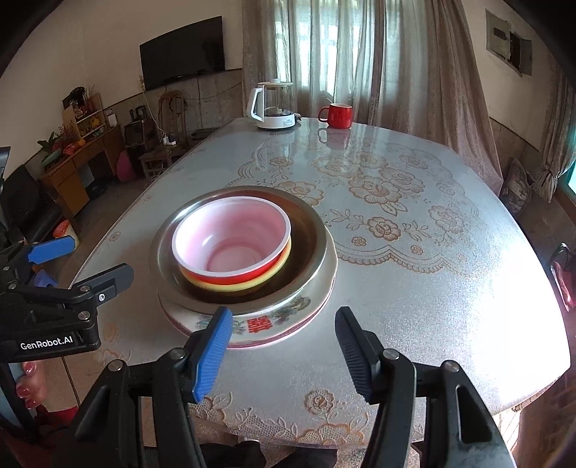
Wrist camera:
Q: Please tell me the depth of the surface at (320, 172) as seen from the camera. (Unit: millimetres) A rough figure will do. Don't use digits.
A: four hundred forty-five millimetres
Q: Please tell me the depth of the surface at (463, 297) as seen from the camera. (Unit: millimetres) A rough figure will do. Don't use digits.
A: two hundred twenty-seven millimetres
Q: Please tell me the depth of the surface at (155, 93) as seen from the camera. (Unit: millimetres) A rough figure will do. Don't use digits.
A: one thousand six hundred thirty-four millimetres
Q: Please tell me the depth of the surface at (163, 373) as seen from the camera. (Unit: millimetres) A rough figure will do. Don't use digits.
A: sixty-one millimetres
